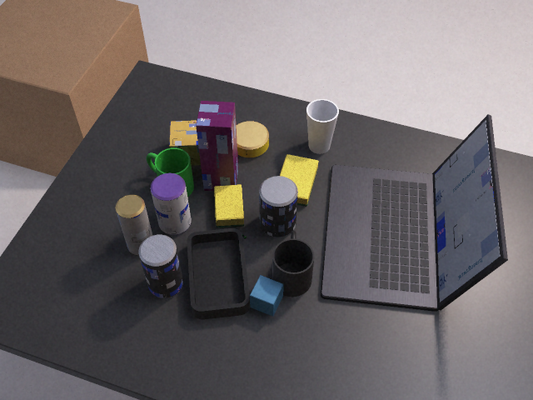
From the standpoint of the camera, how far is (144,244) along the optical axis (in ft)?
3.763

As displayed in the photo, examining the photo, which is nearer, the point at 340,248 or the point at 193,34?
the point at 340,248

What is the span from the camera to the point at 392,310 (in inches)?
47.41

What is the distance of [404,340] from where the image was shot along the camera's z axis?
3.832 ft

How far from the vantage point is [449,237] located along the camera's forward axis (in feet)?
4.035

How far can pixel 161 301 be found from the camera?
121.6cm

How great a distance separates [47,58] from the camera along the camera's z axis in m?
2.236

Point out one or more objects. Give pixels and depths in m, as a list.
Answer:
- can [161,266]: 1.127 m
- cup [321,128]: 1.361 m

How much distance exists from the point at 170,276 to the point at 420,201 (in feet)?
1.757

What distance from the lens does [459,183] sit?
1.257m

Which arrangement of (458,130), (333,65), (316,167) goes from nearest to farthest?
(316,167) < (458,130) < (333,65)

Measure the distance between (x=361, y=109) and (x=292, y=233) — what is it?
168.2 cm

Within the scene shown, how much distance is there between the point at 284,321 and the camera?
119.1 cm

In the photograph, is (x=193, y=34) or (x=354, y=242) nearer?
(x=354, y=242)

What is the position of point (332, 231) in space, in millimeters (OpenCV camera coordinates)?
(132, 62, 1297)

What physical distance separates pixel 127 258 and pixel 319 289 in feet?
1.237

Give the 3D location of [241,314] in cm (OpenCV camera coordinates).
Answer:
(-4.7, 21.0, 119.7)

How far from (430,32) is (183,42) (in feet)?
3.849
